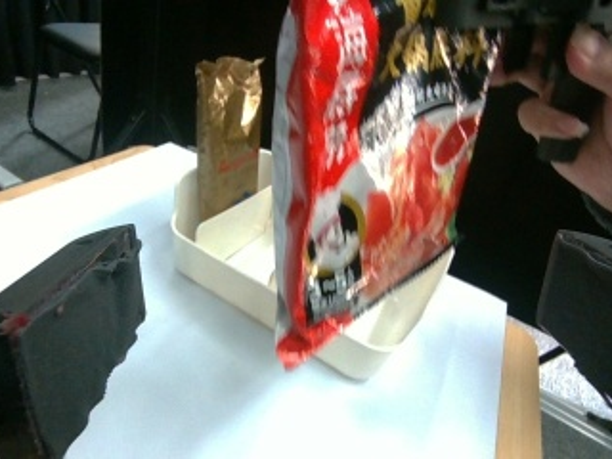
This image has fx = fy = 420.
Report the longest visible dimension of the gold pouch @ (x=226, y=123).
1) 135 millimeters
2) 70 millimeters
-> 1
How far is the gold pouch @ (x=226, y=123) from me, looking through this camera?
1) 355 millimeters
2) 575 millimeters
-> 1
